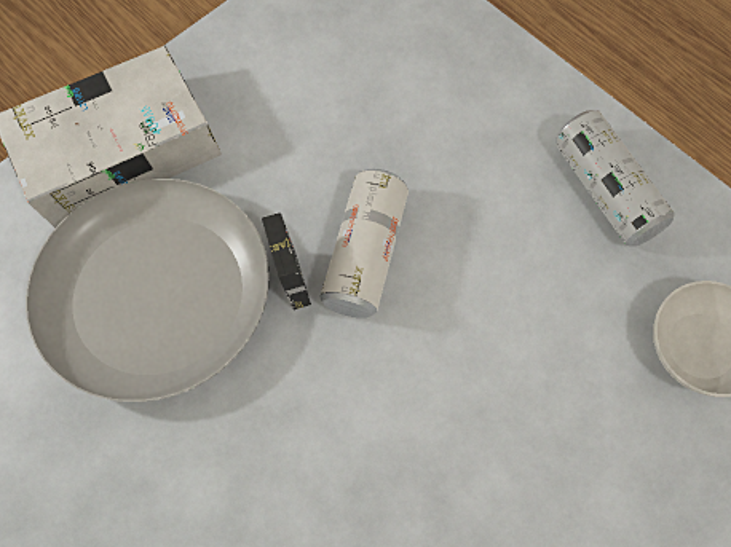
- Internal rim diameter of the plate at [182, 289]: 0.213 m
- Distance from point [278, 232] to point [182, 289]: 0.133 m
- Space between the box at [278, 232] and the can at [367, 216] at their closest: 0.012 m
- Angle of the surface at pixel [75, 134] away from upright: 90 deg
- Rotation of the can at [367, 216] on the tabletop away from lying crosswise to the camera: 76 deg
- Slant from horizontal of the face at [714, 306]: 42 deg
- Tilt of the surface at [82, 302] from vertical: 90 deg
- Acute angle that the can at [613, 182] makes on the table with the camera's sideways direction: 63 deg
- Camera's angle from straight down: 22 deg
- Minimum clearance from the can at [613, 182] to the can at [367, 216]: 0.158 m
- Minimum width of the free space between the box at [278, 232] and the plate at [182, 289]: 0.008 m
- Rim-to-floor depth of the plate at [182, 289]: 0.026 m
